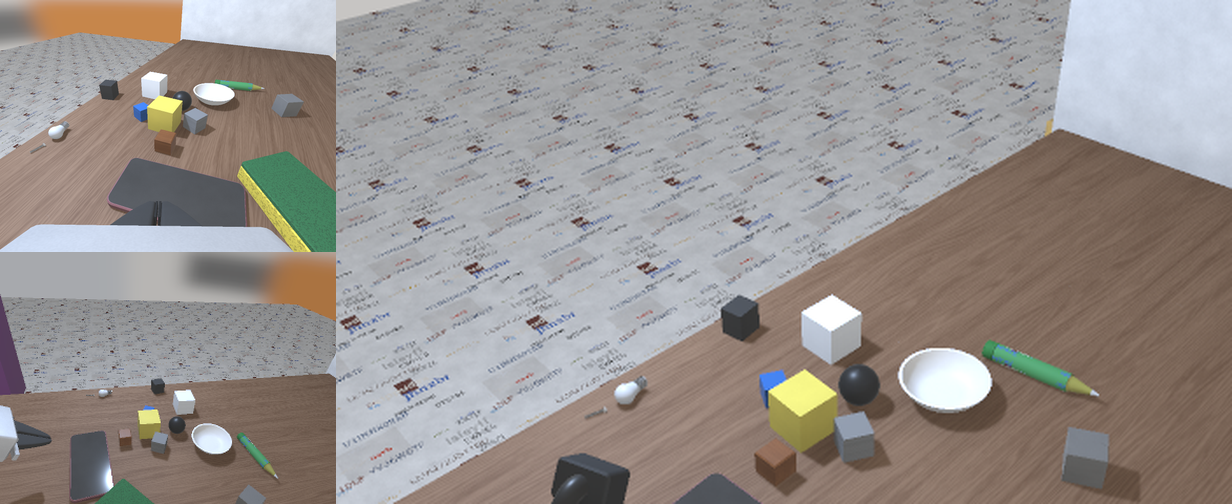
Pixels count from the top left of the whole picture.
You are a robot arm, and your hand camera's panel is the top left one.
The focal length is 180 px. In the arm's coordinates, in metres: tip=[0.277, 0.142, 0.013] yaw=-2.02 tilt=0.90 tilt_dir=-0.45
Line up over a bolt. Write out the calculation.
Bolt: at (38, 148)
Going straight down, the gripper lands at: (158, 249)
Error right in the picture ≈ -0.185 m
Error up in the picture ≈ 0.131 m
Picture right, in the arm's axes = (cos(yaw), sin(yaw)) = (cos(-2.02), sin(-2.02)) = (-0.434, -0.901)
Picture up, in the arm's axes = (-sin(yaw), cos(yaw)) = (0.901, -0.434)
Move = error right × picture right + error up × picture up = -0.185 × (-0.434, -0.901) + 0.131 × (0.901, -0.434) = (0.198, 0.110) m
Goal = tip + move = (0.277, 0.142) + (0.198, 0.110) = (0.475, 0.252) m
Length of the move = √(0.198² + 0.110²) = 0.227 m
Lined up before moving (within 0.02 m)? 0.227 ≥ 0.02, so no
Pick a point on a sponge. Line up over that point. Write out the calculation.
Sponge: at (293, 201)
Going straight down, the gripper lands at: (158, 249)
Error right in the picture ≈ 0.136 m
Error up in the picture ≈ 0.035 m
Picture right, in the arm's axes = (cos(yaw), sin(yaw)) = (cos(-2.02), sin(-2.02)) = (-0.434, -0.901)
Picture up, in the arm's axes = (-sin(yaw), cos(yaw)) = (0.901, -0.434)
Move = error right × picture right + error up × picture up = 0.136 × (-0.434, -0.901) + 0.035 × (0.901, -0.434) = (-0.027, -0.138) m
Goal = tip + move = (0.277, 0.142) + (-0.027, -0.138) = (0.250, 0.004) m
Length of the move = √((-0.027)² + (-0.138)²) = 0.141 m
Lined up before moving (within 0.02 m)? 0.141 ≥ 0.02, so no
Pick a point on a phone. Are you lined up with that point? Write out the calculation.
Phone: at (181, 191)
Going straight down, the gripper lands at: (158, 249)
Error right in the picture ≈ 0.025 m
Error up in the picture ≈ 0.057 m
Picture right, in the arm's axes = (cos(yaw), sin(yaw)) = (cos(-2.02), sin(-2.02)) = (-0.434, -0.901)
Picture up, in the arm's axes = (-sin(yaw), cos(yaw)) = (0.901, -0.434)
Move = error right × picture right + error up × picture up = 0.025 × (-0.434, -0.901) + 0.057 × (0.901, -0.434) = (0.041, -0.047) m
Goal = tip + move = (0.277, 0.142) + (0.041, -0.047) = (0.318, 0.095) m
Length of the move = √(0.041² + (-0.047)²) = 0.062 m
Lined up (within 0.02 m)? 0.062 ≥ 0.02, so no
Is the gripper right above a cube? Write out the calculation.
Cube: at (165, 142)
Going straight down, the gripper lands at: (158, 249)
Error right in the picture ≈ 0.004 m
Error up in the picture ≈ 0.125 m
Picture right, in the arm's axes = (cos(yaw), sin(yaw)) = (cos(-2.02), sin(-2.02)) = (-0.434, -0.901)
Picture up, in the arm's axes = (-sin(yaw), cos(yaw)) = (0.901, -0.434)
Move = error right × picture right + error up × picture up = 0.004 × (-0.434, -0.901) + 0.125 × (0.901, -0.434) = (0.111, -0.058) m
Goal = tip + move = (0.277, 0.142) + (0.111, -0.058) = (0.388, 0.084) m
Length of the move = √(0.111² + (-0.058)²) = 0.125 m
Lined up (within 0.02 m)? 0.125 ≥ 0.02, so no
